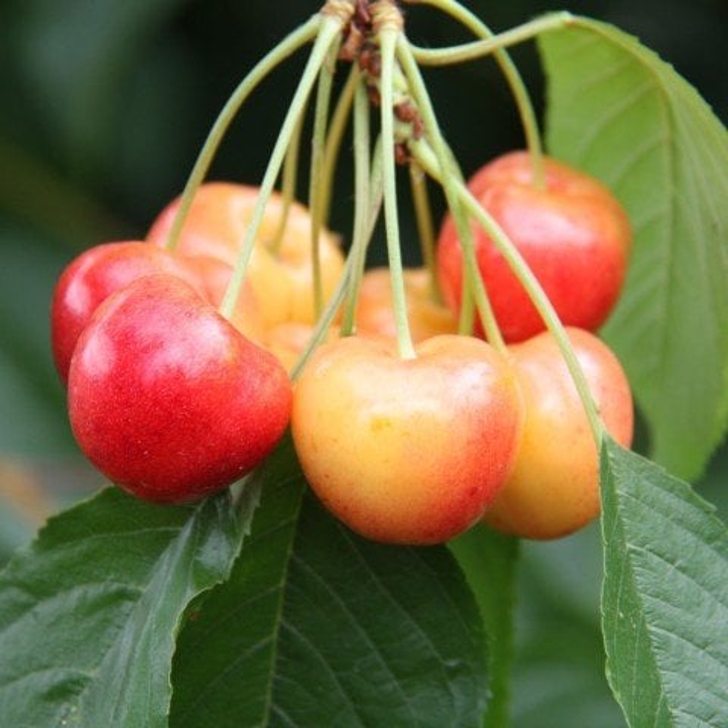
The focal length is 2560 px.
Q: In the actual world, the cherry @ (407, 436) is how far from the cherry stem @ (392, 193) in mm?
A: 30
Q: In the actual world, the cherry cluster @ (357, 385) is how far from the red cherry @ (172, 393) in mm?
A: 19
Q: In the actual world, point (184, 517) is how far from point (194, 311) in mm?
A: 31
Q: In the actual world, point (551, 246) is how far from point (385, 531) in mm?
A: 48
